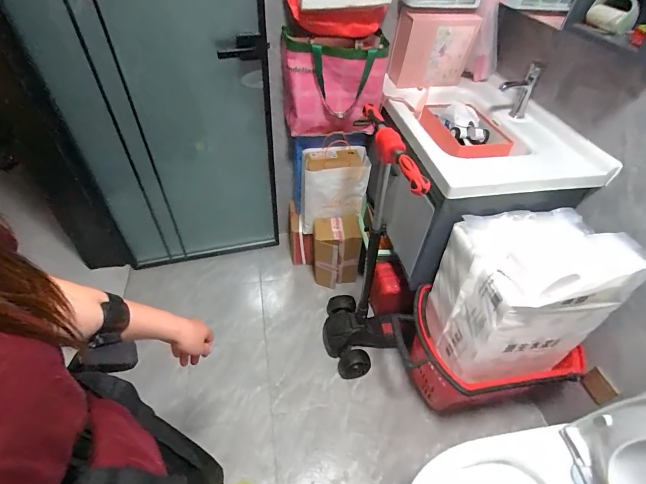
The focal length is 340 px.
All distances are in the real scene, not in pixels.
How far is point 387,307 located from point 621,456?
32.86 inches

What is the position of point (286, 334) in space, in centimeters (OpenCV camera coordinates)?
(-15.9, 40.4, 148.9)

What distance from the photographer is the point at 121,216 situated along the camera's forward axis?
5.047 ft

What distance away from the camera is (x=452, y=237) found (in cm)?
98.9

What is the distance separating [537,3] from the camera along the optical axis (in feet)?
3.856

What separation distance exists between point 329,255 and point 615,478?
103.3 centimetres

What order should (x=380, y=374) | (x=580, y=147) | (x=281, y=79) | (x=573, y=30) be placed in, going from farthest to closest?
(x=380, y=374)
(x=281, y=79)
(x=580, y=147)
(x=573, y=30)

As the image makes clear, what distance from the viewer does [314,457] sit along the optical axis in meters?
1.194

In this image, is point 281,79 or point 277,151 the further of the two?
point 277,151

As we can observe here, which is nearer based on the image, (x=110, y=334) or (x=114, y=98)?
(x=110, y=334)

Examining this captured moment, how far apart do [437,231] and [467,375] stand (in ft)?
1.438

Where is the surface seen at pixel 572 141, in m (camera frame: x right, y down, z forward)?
(0.749, -0.301, 1.027)

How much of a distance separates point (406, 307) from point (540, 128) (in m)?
0.792

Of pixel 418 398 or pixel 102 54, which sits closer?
pixel 102 54

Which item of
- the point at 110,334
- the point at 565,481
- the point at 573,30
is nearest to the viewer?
the point at 110,334

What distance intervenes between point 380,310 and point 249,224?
0.753 m

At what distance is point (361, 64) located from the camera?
3.495 ft

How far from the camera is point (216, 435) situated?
4.015 feet

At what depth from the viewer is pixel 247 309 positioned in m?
1.553

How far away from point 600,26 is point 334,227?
3.175 ft

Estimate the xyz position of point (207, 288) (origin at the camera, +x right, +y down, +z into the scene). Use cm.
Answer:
(-53.9, 21.6, 159.7)

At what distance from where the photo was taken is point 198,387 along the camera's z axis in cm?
130.2

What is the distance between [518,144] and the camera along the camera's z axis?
114.6cm
